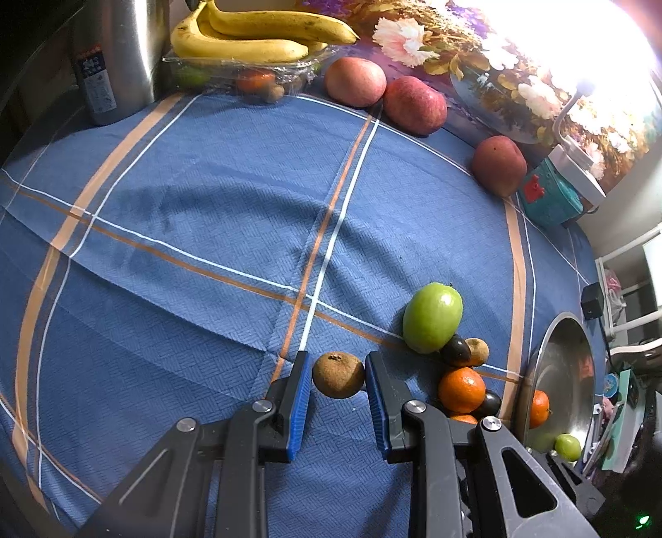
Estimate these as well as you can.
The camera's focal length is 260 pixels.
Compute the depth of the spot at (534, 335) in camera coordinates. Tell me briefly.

The camera sees the spot at (534, 335) at a depth of 21.9 cm.

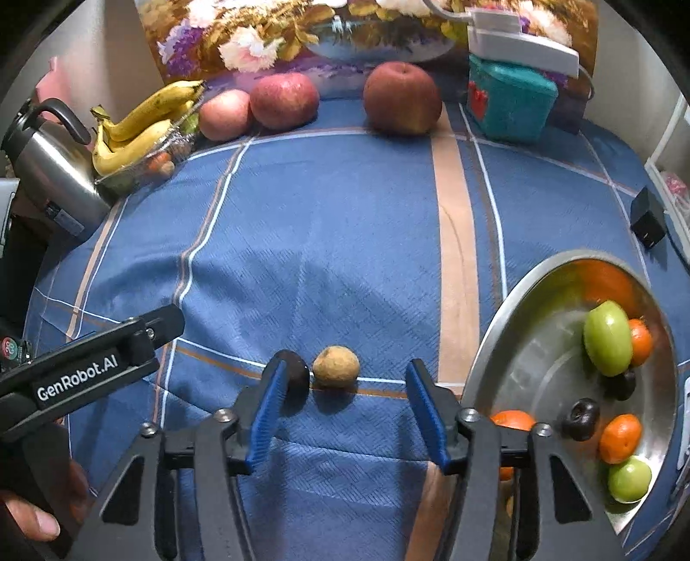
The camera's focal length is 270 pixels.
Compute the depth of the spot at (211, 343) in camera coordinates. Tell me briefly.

The camera sees the spot at (211, 343) at a depth of 17.3 cm.

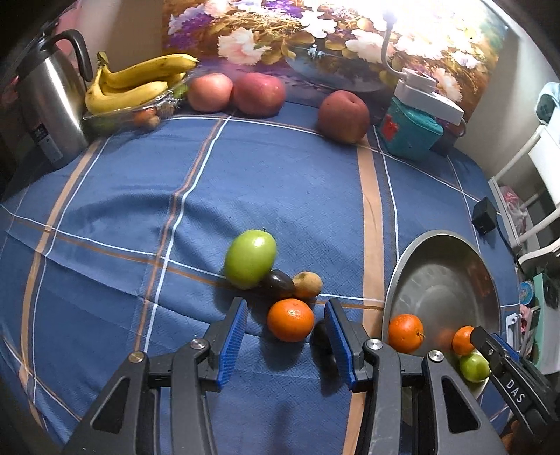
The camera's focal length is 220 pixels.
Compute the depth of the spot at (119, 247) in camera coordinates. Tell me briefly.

The camera sees the spot at (119, 247) at a depth of 18.0 cm.

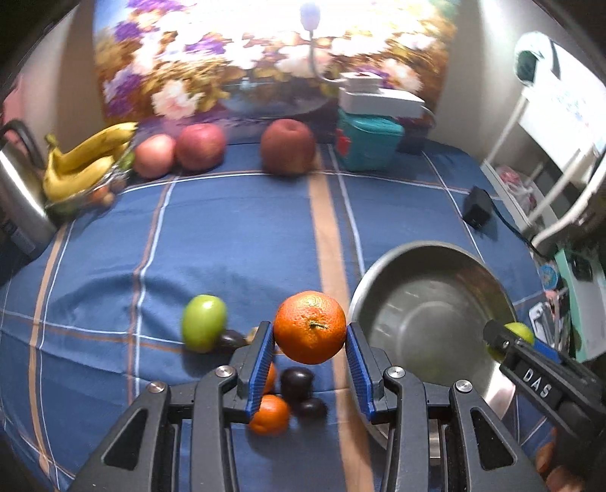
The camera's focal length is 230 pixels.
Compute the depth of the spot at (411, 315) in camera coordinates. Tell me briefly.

The camera sees the spot at (411, 315) at a depth of 22.7 cm.

